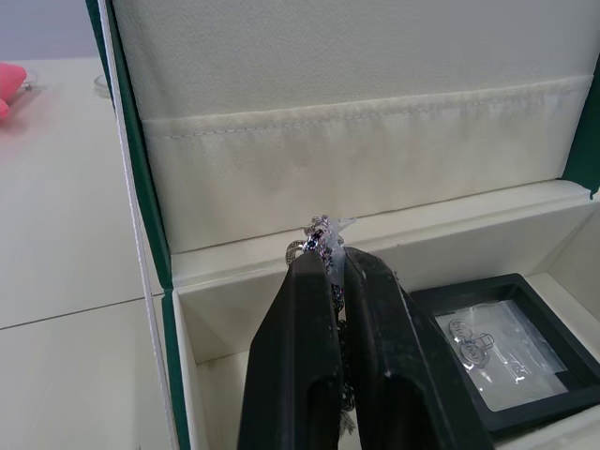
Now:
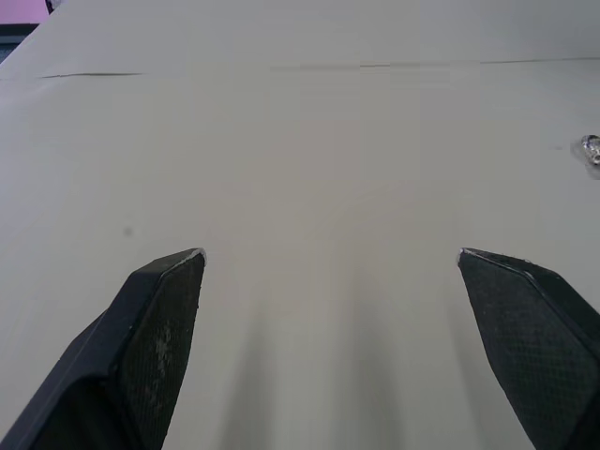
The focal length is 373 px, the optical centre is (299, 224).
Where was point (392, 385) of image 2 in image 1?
out of view
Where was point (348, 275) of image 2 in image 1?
out of view
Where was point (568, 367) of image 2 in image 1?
on the gripper
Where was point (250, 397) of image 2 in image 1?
out of view
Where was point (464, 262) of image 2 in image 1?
on the gripper
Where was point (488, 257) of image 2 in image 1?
on the gripper
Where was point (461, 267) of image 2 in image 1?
on the gripper
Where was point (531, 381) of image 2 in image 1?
on the gripper
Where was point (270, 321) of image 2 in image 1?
out of view
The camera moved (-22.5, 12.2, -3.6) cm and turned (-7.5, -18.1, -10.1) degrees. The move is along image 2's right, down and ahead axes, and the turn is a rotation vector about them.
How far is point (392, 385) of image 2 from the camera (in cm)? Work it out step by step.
In image 1: out of view, so can't triangulate
Estimated depth ≈ 12.9 cm
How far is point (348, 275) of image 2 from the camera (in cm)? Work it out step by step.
In image 1: out of view, so can't triangulate
Estimated depth ≈ 16.0 cm
